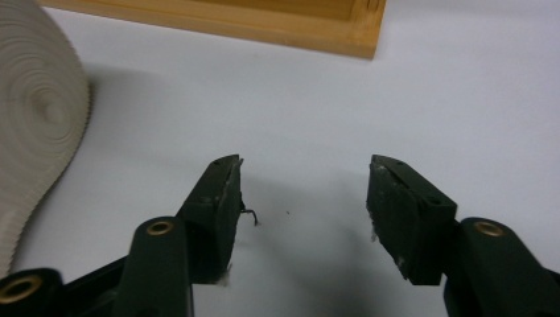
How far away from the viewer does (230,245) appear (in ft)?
0.272

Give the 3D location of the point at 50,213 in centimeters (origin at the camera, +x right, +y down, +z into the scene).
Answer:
(-10.3, 2.5, 12.8)

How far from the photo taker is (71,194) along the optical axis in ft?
0.436

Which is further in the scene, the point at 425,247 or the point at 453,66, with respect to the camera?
the point at 453,66

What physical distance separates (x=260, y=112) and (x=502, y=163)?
11.7cm

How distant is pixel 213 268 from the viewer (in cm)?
7.3

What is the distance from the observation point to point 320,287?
0.107 meters

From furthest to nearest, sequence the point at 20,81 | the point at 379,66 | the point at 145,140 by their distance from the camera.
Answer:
the point at 379,66 > the point at 145,140 > the point at 20,81

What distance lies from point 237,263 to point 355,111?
95 mm

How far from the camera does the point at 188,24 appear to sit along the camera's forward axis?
193mm

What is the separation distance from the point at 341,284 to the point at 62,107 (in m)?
0.148

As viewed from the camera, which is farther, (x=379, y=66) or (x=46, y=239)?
(x=379, y=66)

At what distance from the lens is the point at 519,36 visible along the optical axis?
177 millimetres

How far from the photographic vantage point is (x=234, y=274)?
11.1 centimetres

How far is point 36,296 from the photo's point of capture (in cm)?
5.2

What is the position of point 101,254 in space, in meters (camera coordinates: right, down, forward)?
(-0.074, 0.040, 0.117)

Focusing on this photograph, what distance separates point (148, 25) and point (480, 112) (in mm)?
215
